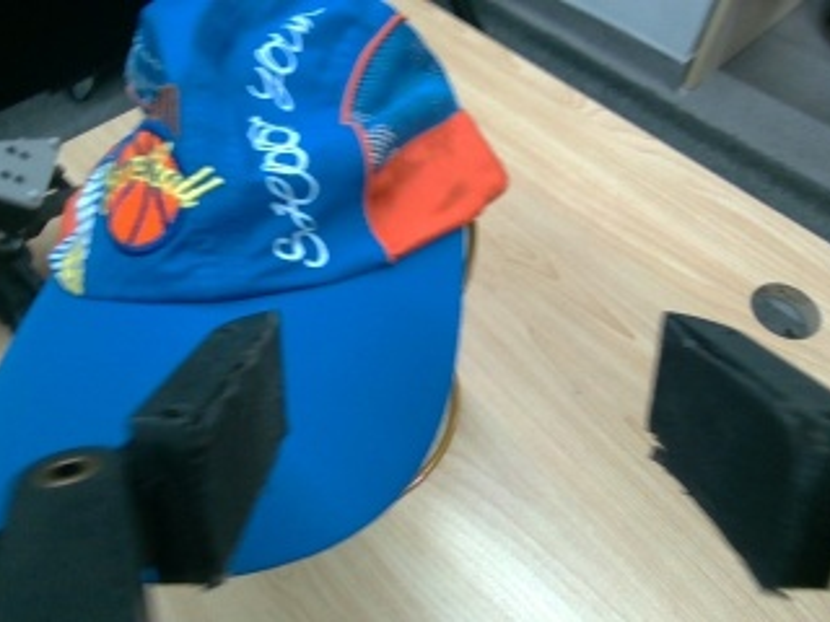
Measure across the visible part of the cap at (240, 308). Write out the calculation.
True span ≈ 12.7 cm
Edges: (63, 232), (447, 398)
Apparent span = √((447 − 63)² + (398 − 232)²) = 418 px
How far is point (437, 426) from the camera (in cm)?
15.3
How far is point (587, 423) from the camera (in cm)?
37.4
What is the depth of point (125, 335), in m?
0.15
